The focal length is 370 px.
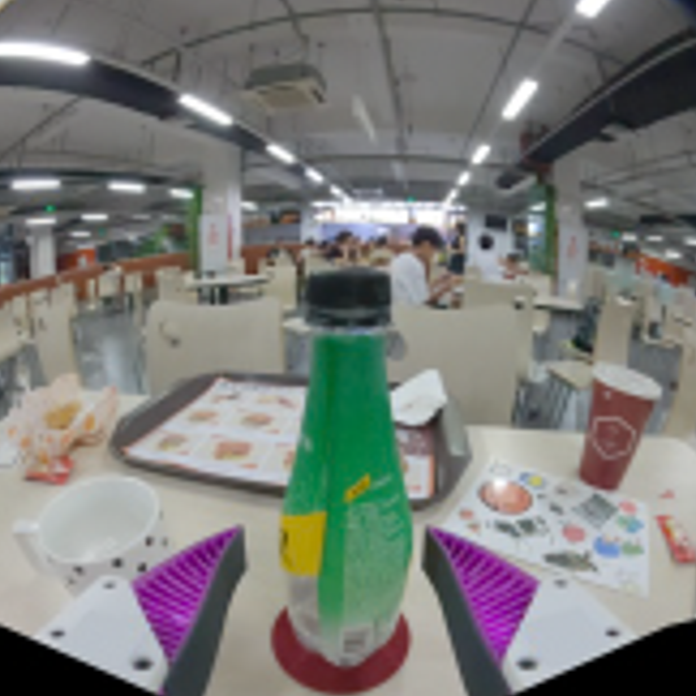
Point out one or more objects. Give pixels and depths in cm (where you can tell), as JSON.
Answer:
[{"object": "green bottle", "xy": [345, 496], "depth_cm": 10.6}, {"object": "red cup", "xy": [616, 427], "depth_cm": 30.4}, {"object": "tabletop", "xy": [672, 607]}]

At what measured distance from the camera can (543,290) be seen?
8.716 feet

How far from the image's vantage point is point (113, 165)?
496.9 centimetres

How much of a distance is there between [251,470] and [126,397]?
34.7 cm

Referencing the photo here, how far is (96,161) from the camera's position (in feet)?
14.940

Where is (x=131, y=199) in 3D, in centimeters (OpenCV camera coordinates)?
(-421.0, -307.9, 609.2)

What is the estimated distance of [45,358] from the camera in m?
1.096

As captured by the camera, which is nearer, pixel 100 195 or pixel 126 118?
pixel 126 118

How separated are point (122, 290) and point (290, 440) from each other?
6.690 meters

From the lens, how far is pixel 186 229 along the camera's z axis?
19.857 ft

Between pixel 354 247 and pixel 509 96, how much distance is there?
289.9 cm

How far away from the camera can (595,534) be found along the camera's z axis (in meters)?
0.258

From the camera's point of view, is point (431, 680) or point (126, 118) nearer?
point (431, 680)

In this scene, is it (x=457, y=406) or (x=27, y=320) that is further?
(x=27, y=320)

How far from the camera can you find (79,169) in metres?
4.338

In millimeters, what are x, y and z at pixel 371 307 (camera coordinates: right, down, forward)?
(7, -12, 106)

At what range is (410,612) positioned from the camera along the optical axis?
205mm

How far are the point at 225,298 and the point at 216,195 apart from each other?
3.814m
